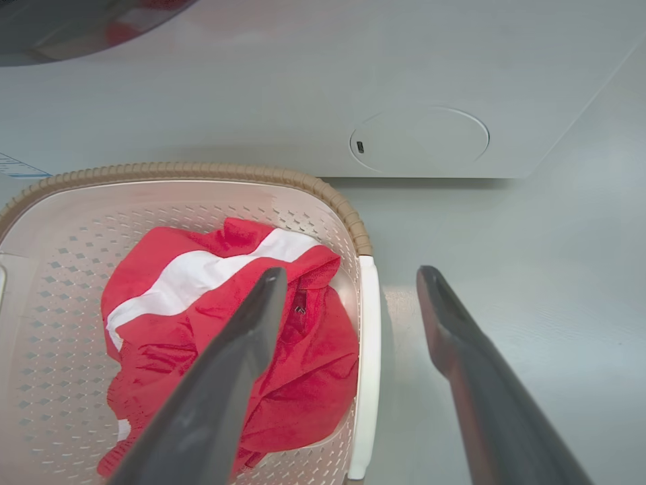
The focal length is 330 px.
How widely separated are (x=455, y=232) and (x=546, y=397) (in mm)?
165

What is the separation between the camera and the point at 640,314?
0.795ft

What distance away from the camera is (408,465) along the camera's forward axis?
10.24 inches

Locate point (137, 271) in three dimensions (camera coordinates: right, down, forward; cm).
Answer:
(-15.9, 2.5, 30.5)

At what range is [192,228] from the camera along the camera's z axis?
1.014 feet

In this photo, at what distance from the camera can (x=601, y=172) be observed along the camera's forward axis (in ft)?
0.93

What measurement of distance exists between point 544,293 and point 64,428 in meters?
0.41

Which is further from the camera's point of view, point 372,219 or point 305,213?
point 372,219

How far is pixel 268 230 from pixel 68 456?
0.22 meters

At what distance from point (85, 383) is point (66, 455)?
60mm

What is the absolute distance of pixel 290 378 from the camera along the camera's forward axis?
24.1 centimetres

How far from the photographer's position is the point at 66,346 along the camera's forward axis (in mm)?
285

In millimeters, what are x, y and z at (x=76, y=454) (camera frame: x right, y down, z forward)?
(-181, 155, 245)

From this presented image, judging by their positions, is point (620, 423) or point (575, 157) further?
point (575, 157)

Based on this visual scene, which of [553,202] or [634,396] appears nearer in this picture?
[634,396]

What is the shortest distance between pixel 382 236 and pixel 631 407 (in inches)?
10.12

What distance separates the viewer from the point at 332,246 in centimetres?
26.7

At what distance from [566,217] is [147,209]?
0.37 m

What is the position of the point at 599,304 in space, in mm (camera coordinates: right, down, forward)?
(240, 52, 255)

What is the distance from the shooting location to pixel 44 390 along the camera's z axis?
263mm

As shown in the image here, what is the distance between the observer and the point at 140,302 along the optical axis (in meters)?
0.28
